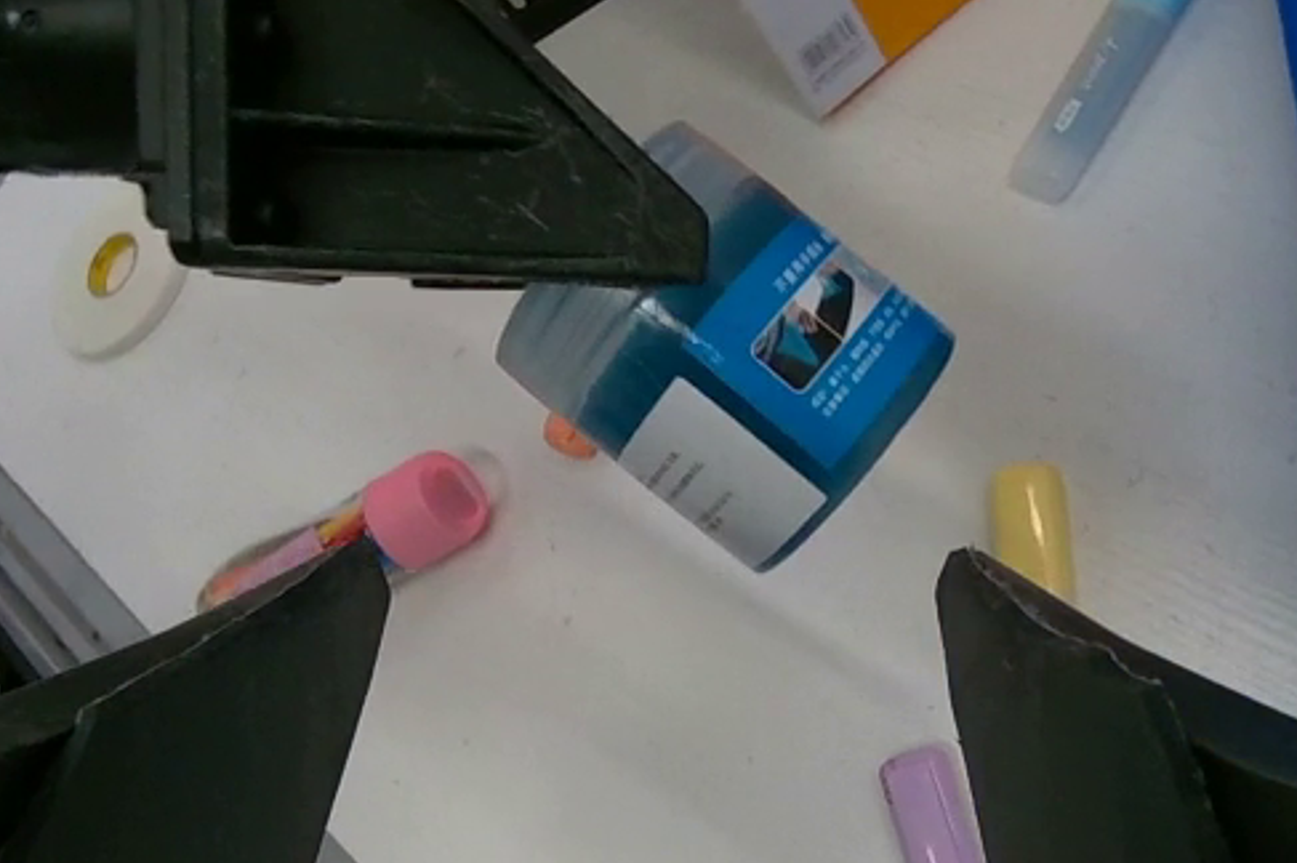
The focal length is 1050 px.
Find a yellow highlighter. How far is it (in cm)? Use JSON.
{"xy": [1026, 504], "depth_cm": 33.8}
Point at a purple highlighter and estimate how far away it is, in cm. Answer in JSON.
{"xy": [925, 797], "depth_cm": 32.7}
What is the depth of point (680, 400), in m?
0.188
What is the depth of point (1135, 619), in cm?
33.1
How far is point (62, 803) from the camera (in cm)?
7.6
